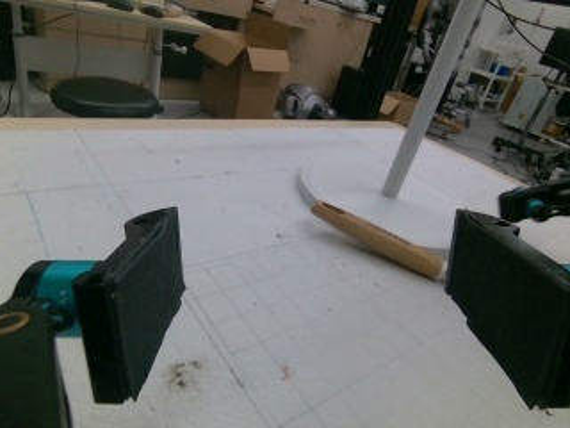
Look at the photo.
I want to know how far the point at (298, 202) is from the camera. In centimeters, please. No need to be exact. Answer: It's 40 centimeters away.
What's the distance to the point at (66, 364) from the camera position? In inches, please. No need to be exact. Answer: Close to 7 inches.
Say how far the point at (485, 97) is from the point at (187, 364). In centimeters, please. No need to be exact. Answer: Roughly 521 centimeters.
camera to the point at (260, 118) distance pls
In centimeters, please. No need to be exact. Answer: Depth: 247 centimeters.
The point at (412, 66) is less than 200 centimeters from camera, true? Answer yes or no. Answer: No.
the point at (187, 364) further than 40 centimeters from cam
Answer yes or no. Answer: No.
